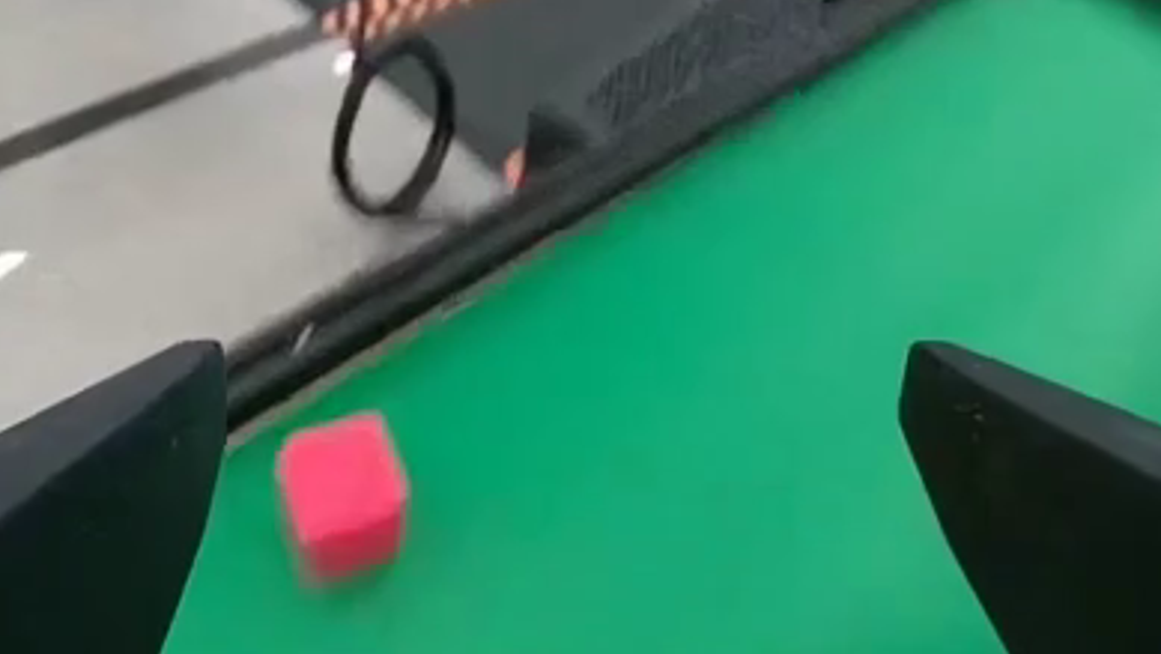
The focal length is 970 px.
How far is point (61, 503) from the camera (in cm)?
7.3
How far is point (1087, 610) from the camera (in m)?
0.078
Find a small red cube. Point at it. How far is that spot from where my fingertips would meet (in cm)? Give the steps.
Where the fingertips would meet: pixel (563, 397), depth ≈ 11.0 cm
Small red cube: pixel (341, 494), depth ≈ 27.9 cm
Ahead = object depth - fingertip depth = 27.9 - 11.0 = 16.9 cm
Right of the fingertips ≈ -4.8 cm
Down from the fingertips ≈ 5.8 cm
Distance = sqrt(ahead^2 + right^2 + down^2) = sqrt(16.9^2 + (-4.8)^2 + 5.8^2) = 18.5 cm
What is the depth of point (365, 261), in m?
1.492
